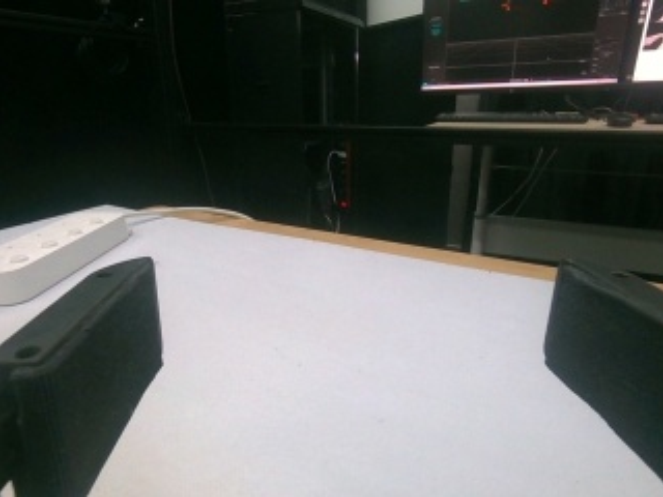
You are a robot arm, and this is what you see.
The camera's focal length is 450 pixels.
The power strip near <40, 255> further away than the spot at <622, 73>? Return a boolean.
False

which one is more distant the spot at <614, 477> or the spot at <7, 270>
spot at <7, 270>

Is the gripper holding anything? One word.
No

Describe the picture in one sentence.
Two dark gripper fingers reach over a white-topped table with a white power strip on the left, and a desk with monitors stands in the dim background.

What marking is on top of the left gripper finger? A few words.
A small round hole

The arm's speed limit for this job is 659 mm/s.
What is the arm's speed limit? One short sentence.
The arm's speed limit is 659 mm/s.

